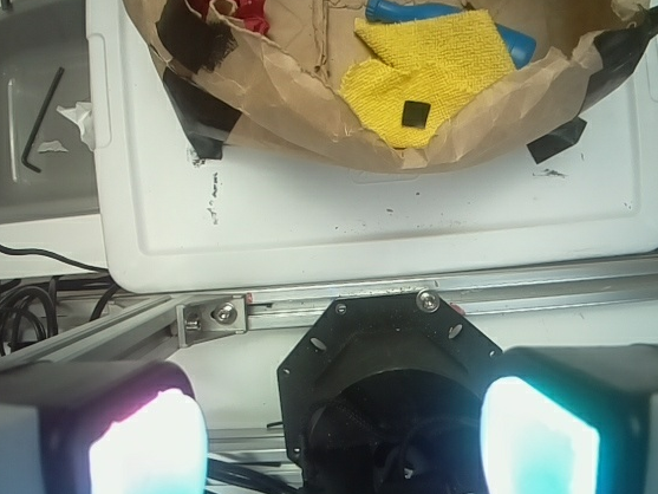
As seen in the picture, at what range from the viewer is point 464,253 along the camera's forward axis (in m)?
0.281

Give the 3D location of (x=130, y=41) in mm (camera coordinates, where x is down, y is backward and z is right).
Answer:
(-159, -290, -154)

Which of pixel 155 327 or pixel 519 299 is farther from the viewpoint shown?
pixel 519 299

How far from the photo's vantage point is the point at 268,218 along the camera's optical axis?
0.290 metres

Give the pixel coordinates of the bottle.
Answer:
(399, 8)

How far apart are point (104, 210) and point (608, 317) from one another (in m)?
0.395

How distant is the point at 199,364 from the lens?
0.323m

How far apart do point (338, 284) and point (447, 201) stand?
0.327ft

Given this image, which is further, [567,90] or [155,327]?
[155,327]

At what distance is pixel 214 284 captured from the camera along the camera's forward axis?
0.966 feet

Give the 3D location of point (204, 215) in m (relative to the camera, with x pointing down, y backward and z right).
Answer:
(-0.024, -0.293, -0.094)

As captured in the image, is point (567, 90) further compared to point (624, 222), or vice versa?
point (624, 222)

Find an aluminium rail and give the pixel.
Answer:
[323, 304]

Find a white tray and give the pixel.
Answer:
[382, 226]

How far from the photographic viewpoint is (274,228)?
29.0 centimetres

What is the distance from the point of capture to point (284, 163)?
0.945 ft

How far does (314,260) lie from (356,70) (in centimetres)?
13.2

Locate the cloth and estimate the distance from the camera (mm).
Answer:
(436, 70), 238 mm

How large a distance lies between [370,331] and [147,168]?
0.683ft

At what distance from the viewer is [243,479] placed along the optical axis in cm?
30.2

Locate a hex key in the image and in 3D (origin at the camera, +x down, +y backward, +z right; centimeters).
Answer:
(40,118), at (-11.1, -31.9, -25.0)

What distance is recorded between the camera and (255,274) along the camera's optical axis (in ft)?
0.957
